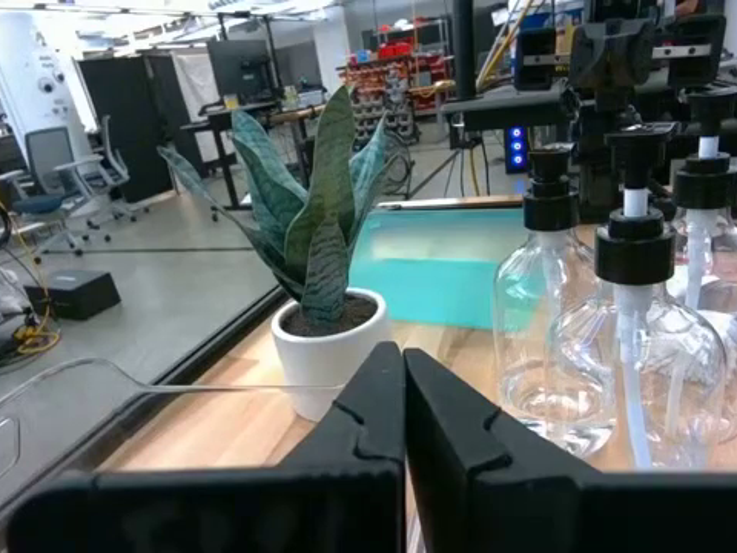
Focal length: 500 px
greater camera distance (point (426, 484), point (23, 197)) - point (23, 197)
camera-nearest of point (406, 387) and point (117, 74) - point (406, 387)
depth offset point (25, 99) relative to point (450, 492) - 390.9 centimetres
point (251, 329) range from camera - 63.0 centimetres
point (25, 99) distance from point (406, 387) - 501.1 centimetres
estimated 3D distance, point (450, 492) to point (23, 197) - 481.2 centimetres
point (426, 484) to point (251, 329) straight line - 57.1 centimetres
